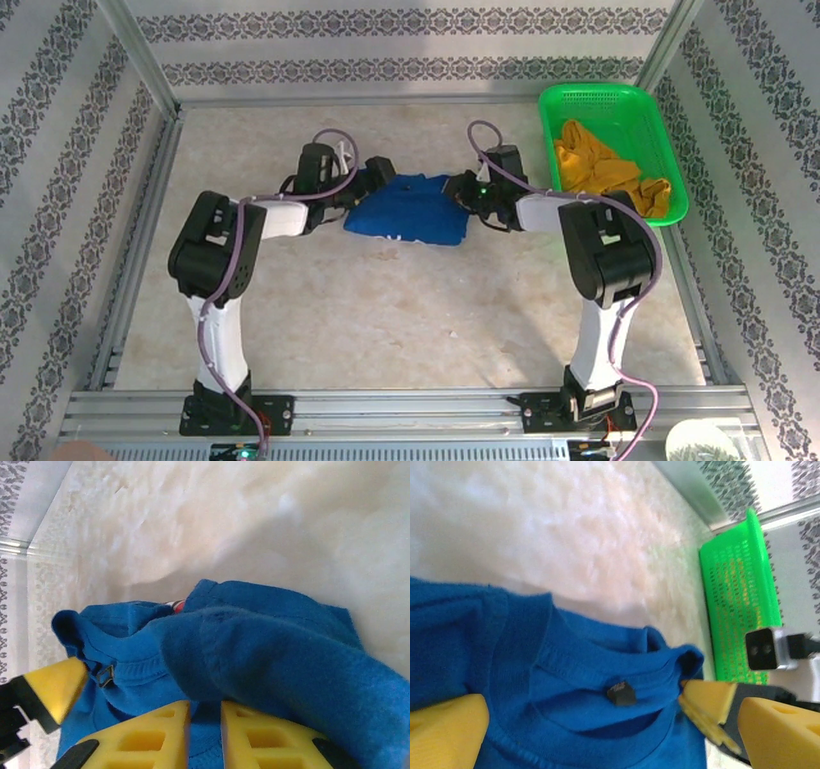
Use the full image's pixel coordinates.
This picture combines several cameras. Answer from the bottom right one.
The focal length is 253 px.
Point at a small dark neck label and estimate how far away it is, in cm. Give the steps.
Pixel: (621, 693)
Endpoints: (614, 704), (631, 686)
Span in pixels = sqrt((631 - 614)^2 + (704 - 686)^2) = 25 px
Real span: about 1.6 cm
Depth = focal length * real span / span in pixels = 253 * 1.6 / 25 = 16.2 cm
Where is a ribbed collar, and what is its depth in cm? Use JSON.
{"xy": [589, 669], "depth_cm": 15.0}
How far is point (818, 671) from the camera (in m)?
0.22
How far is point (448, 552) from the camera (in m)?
0.12
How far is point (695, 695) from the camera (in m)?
0.21
